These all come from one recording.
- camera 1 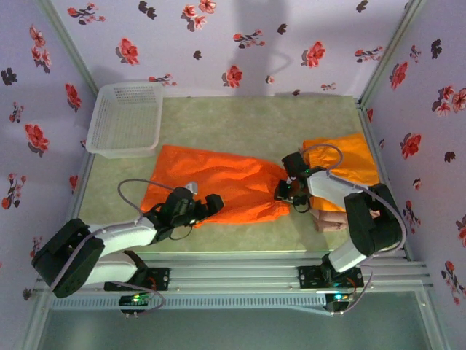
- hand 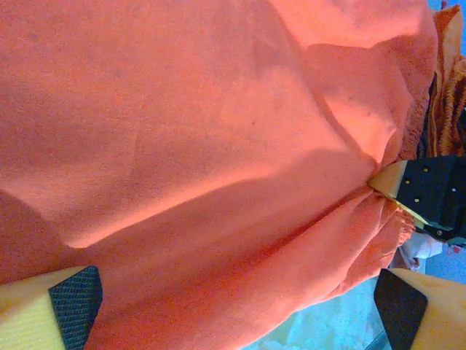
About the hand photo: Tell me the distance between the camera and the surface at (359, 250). 21.1 centimetres
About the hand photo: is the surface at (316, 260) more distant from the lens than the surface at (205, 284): Yes
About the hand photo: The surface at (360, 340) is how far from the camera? 30.5 centimetres
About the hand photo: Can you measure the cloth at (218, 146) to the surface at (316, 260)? 10.0 centimetres
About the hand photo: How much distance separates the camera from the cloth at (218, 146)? 13.7 centimetres
